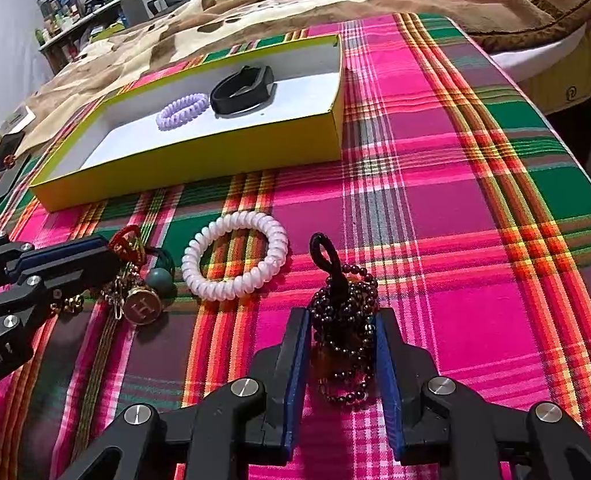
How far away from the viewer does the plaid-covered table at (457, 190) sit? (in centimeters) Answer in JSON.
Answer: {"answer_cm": 16.6}
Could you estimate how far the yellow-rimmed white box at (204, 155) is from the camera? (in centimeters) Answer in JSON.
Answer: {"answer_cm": 21.2}
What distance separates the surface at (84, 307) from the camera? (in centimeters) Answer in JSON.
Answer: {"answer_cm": 18.5}
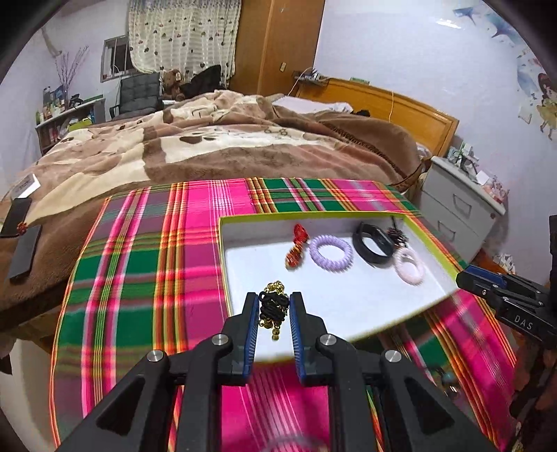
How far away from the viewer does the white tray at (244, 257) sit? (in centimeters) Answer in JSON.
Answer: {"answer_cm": 22.6}
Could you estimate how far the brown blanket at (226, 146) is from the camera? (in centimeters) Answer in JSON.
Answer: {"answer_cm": 61.1}
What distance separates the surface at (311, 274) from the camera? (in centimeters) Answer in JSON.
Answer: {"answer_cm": 22.1}
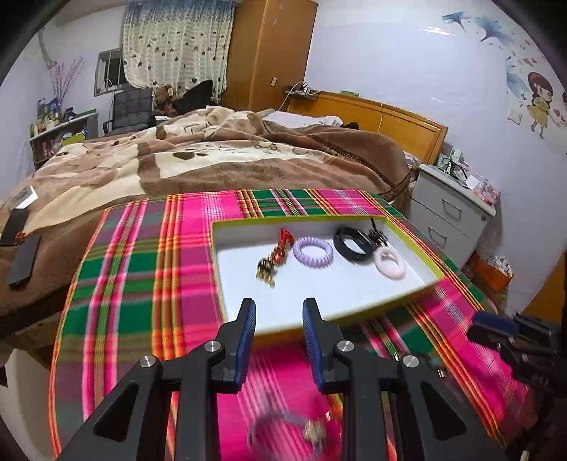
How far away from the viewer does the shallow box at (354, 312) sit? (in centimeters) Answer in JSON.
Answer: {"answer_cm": 17.6}
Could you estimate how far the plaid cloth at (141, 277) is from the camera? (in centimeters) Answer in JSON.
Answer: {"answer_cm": 20.4}
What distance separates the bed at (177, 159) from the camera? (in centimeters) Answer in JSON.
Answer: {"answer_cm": 63.1}
